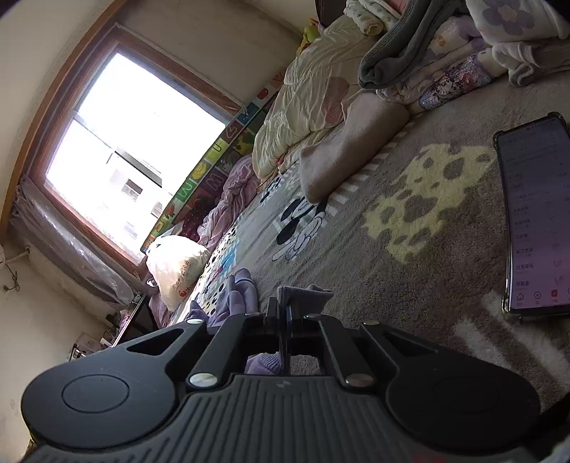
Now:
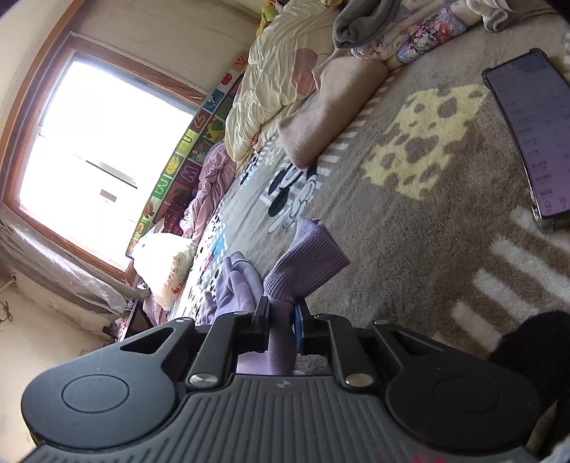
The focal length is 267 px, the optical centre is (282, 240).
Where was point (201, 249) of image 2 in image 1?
[213, 259]
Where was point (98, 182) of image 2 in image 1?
[125, 173]
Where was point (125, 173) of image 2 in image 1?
[152, 171]
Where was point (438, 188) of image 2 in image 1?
[422, 255]
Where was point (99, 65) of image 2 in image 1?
[140, 61]
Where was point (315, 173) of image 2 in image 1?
[324, 210]
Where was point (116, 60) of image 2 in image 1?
[157, 58]
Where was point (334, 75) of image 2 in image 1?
[359, 112]
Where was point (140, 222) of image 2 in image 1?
[159, 221]
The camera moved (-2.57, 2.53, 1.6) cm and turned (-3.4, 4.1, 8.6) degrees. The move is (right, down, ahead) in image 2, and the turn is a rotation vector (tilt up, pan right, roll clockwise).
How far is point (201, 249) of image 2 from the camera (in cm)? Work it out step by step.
Same point in image 1: (213, 259)
Lens distortion: small
Without the rotation = (213, 259) rotated by (3.4, -4.1, -8.6) degrees = (195, 255)
Parallax in x = 195 - 201 = -6 px, too small to triangulate
Estimated depth: about 112.9 cm
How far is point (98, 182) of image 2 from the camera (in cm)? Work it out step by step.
Same point in image 1: (125, 173)
Lens distortion: too large to triangulate
Estimated depth: about 162.1 cm
